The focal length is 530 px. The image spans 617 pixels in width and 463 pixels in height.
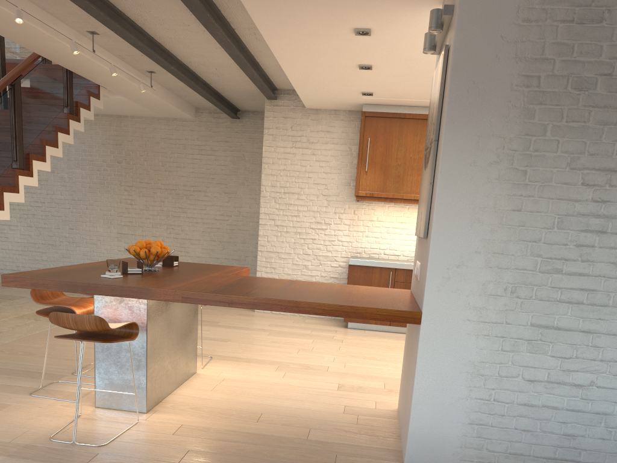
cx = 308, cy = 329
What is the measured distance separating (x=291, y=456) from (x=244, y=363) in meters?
1.97

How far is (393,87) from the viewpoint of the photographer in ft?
18.5

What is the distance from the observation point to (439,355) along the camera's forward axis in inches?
115

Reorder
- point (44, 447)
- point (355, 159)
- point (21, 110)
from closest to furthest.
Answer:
point (44, 447), point (21, 110), point (355, 159)

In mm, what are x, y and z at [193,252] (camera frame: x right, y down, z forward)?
(-2003, -1335, 9166)

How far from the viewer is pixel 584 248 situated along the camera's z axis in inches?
107

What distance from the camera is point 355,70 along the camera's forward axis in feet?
16.7

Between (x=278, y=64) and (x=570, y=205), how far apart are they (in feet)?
14.2

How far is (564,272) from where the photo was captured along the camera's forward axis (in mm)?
2745

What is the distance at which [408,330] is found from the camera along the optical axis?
12.0 feet

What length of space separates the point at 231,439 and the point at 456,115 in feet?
7.34

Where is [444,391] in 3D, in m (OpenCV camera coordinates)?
(0.77, 0.35, 2.95)

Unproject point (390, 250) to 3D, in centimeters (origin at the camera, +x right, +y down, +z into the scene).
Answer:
(113, -108, 721)

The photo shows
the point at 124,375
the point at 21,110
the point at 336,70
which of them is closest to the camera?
the point at 124,375

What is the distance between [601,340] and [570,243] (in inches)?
21.6

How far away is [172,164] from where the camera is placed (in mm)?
8912

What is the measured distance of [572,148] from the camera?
8.61ft

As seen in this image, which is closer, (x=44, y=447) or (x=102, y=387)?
(x=44, y=447)

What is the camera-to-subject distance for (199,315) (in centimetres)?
709

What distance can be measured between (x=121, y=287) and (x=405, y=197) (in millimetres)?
4465

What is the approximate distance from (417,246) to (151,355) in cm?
196

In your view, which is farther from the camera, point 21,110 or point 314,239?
point 314,239

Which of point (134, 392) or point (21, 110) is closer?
point (134, 392)
